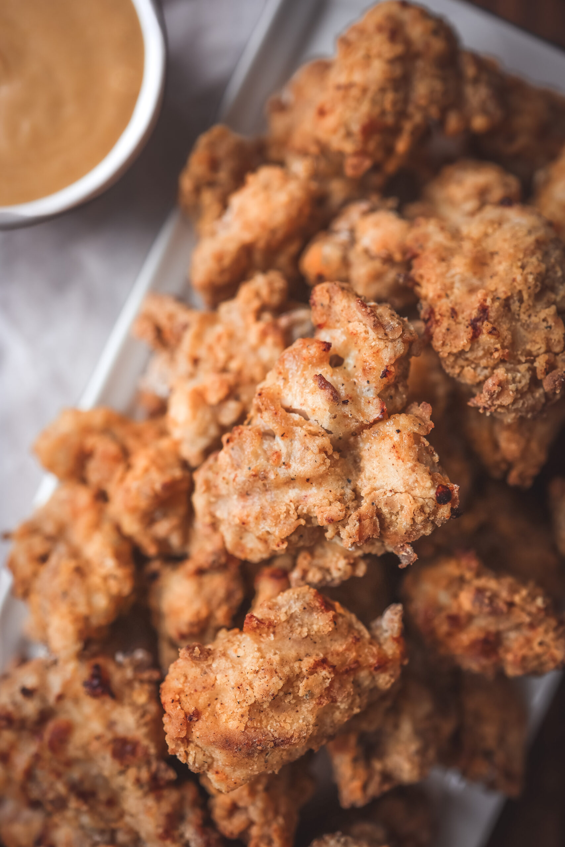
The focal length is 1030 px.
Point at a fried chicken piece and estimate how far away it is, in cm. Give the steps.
Pixel: (310, 433)
Edges: (267, 557), (394, 313)
Size in pixels = √((394 − 267)² + (557 − 313)²) = 275 px
True size ≈ 5.8 cm
Distance from the camera = focal length × true size ÷ size in pixels = 1030 × 5.8 ÷ 275 = 21.7 cm
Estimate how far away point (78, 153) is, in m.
0.279
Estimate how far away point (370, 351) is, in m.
0.217
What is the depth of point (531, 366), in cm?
22.6
